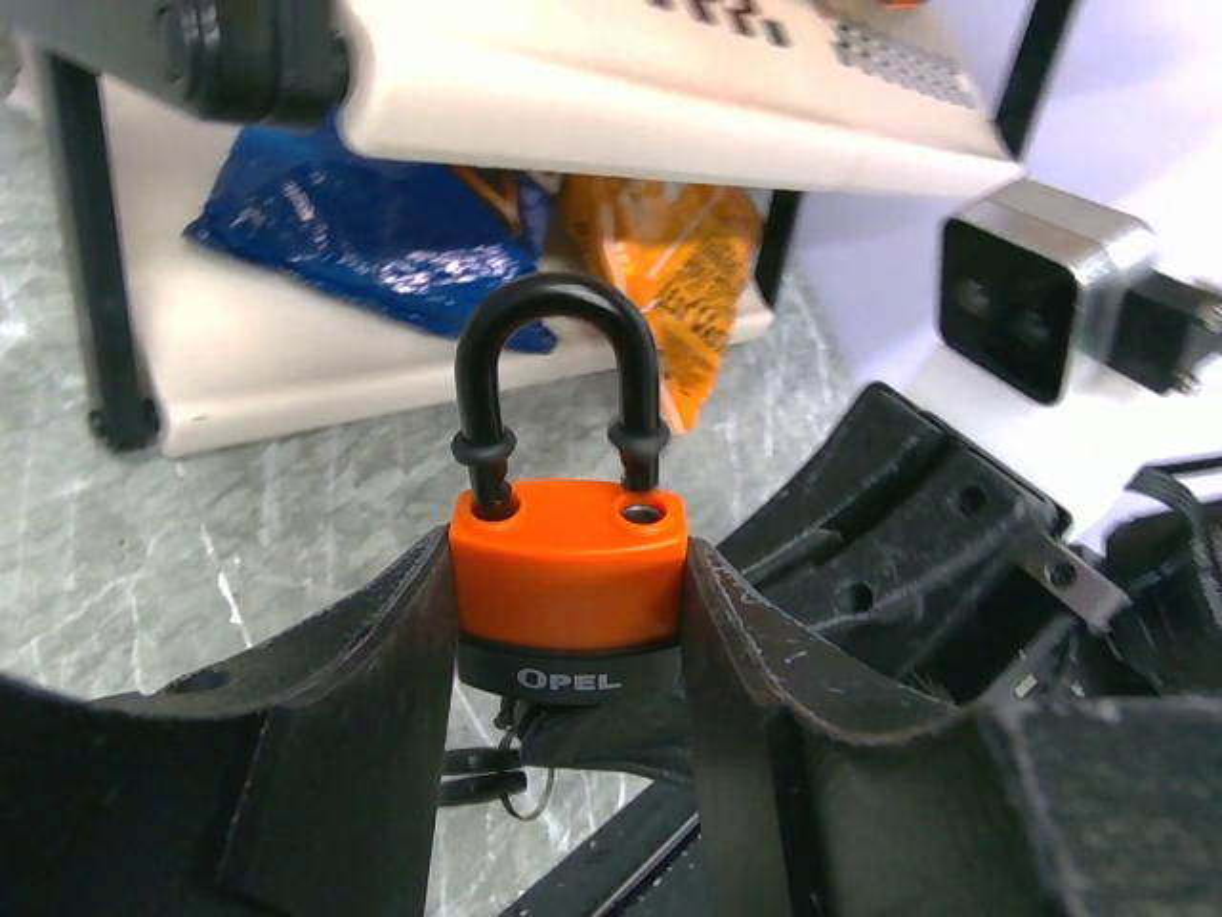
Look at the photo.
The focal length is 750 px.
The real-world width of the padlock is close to 3.3 centimetres.
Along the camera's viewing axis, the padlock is 12.5 centimetres out.
